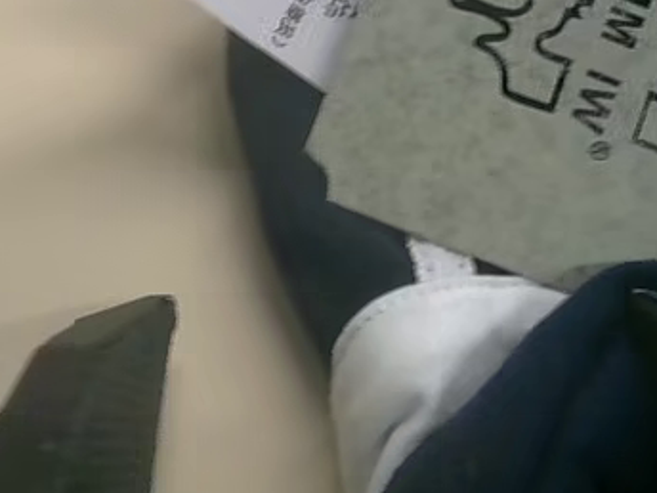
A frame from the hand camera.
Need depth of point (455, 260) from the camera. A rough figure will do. Approx. 104 mm.
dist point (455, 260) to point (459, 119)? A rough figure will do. Approx. 21 mm.
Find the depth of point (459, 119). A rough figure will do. Approx. 109 mm.
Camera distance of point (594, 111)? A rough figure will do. Approx. 111 mm.
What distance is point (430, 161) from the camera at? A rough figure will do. Approx. 107 mm.
